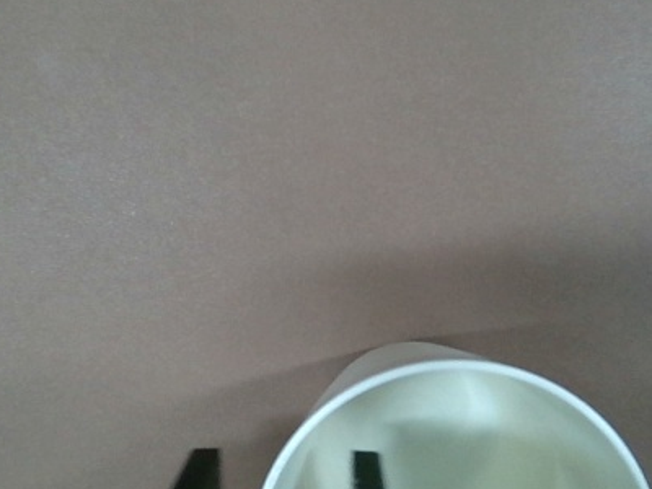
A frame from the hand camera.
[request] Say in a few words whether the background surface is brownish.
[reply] Yes, it's brownish.
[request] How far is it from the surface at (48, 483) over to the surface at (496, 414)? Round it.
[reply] 6 inches.
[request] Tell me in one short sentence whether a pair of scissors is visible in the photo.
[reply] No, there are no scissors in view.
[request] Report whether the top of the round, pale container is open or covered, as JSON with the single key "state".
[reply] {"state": "open"}
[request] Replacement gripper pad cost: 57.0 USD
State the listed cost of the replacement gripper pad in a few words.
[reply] 57.0 USD
